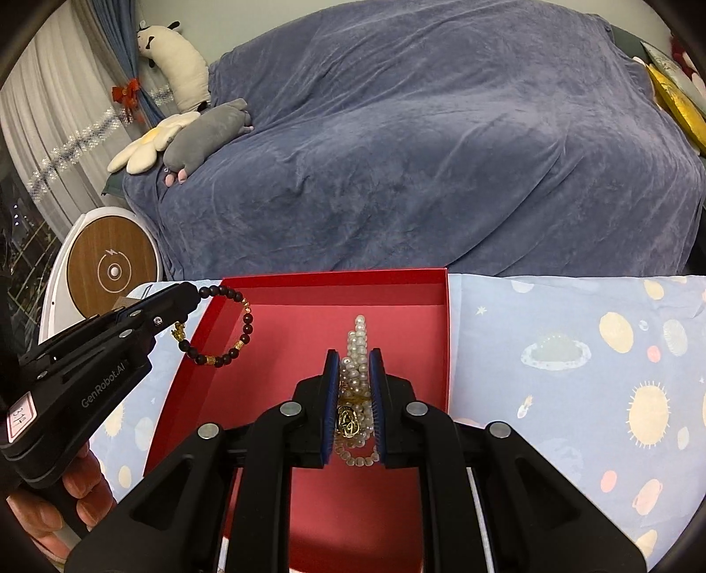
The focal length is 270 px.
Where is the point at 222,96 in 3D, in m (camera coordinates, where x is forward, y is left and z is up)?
(1.023, 0.669, 0.972)

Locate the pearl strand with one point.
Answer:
[358,353]

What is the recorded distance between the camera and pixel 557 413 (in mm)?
149

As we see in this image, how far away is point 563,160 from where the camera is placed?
447 mm

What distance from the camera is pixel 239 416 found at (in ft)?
0.727

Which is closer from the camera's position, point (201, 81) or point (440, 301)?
point (440, 301)

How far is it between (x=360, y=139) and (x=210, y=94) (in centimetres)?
117.5

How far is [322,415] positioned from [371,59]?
41.42 inches

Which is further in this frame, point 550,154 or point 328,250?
point 328,250

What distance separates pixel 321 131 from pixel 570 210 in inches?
28.04

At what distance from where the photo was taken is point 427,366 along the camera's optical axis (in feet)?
0.697

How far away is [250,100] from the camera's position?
1000 mm

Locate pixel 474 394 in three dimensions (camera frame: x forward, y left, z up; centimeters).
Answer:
(18.4, -9.4, -8.4)

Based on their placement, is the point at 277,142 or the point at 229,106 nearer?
the point at 277,142

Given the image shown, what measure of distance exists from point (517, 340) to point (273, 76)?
4.421 feet

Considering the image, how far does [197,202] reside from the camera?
801 mm

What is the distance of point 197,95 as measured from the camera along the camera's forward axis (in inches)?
42.77

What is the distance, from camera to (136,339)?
83 mm
